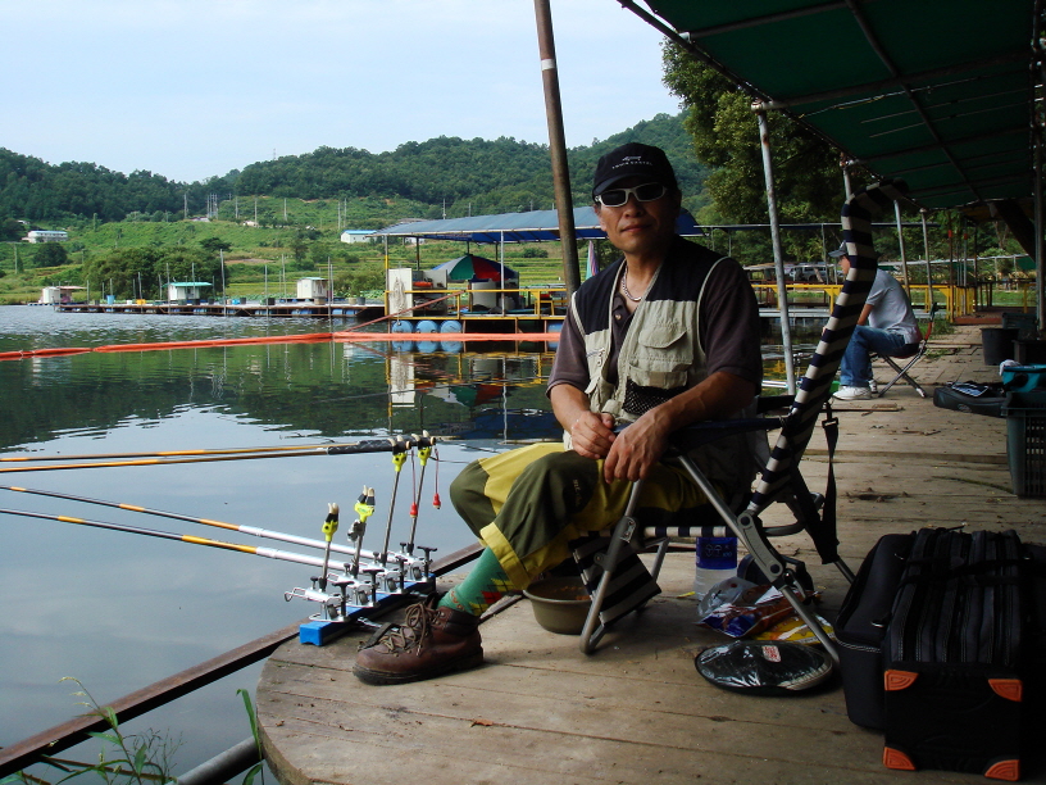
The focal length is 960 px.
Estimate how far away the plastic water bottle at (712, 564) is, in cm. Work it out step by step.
Opposite edges: (700, 537), (700, 598)
Physical size ~ 18.3 cm
Size in the image = 598 - 537 = 61 px
Distance = focal length * physical size / size in the image = 960 * 18.3 / 61 = 288.0 cm
